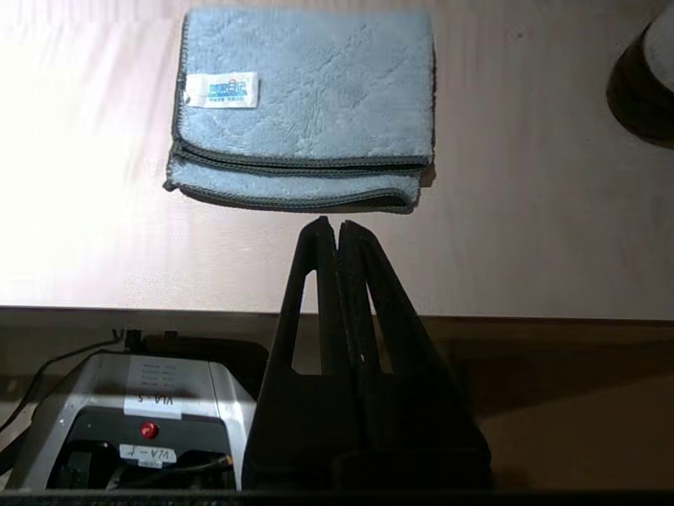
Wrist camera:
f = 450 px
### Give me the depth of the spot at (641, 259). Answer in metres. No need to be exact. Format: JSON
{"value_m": 0.26}

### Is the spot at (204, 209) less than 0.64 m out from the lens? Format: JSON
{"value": true}

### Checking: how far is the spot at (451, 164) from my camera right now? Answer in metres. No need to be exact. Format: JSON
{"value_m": 0.28}

